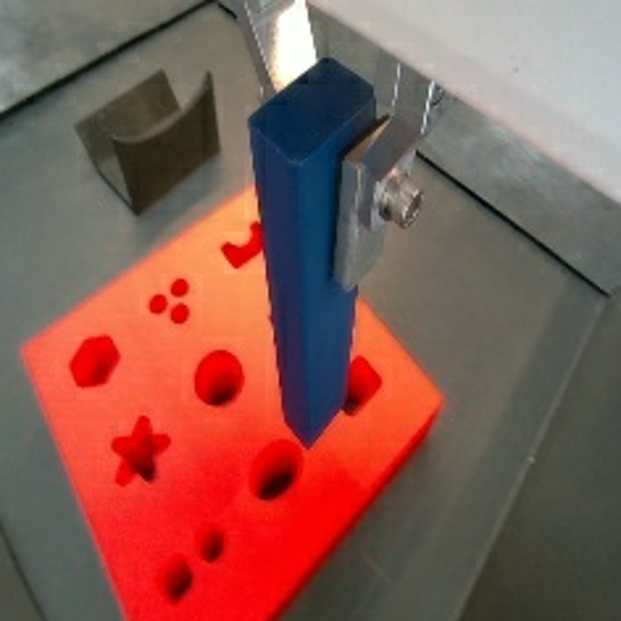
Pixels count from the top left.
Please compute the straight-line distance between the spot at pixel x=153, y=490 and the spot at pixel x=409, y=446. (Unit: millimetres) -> 176 millimetres
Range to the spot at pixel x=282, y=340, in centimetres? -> 16.6 centimetres
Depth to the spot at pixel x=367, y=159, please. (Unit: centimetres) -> 10.6 centimetres
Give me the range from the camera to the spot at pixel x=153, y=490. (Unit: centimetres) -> 26.5 centimetres
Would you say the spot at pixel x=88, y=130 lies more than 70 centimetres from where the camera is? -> No
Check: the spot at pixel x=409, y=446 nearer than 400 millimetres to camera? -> Yes
